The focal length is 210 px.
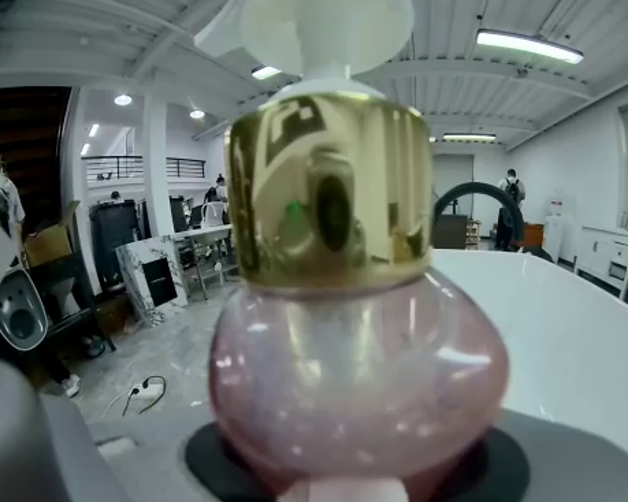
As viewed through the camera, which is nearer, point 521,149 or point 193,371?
point 193,371

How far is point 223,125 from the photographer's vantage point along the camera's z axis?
772.1 cm

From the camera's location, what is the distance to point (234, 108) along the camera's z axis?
11.069ft

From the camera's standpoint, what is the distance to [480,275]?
866mm

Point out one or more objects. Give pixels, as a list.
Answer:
- pink bottle (356,346)

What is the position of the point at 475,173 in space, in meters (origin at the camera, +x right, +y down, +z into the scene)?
(4.185, -2.301, 4.470)

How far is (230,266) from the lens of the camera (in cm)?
297.0

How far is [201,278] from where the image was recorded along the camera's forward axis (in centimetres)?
241.4

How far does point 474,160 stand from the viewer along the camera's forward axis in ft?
14.590

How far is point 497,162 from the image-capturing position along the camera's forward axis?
415.6 cm

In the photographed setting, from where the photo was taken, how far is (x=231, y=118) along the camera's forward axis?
3.567 m

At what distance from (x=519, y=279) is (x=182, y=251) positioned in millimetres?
3585

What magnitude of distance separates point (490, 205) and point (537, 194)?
55.92 inches

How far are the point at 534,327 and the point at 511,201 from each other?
825 mm

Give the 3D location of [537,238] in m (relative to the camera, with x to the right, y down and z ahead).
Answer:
(4.528, -0.482, 2.823)

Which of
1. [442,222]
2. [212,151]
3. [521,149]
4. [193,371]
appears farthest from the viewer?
[212,151]

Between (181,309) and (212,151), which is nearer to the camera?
(181,309)

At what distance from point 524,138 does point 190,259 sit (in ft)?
24.020
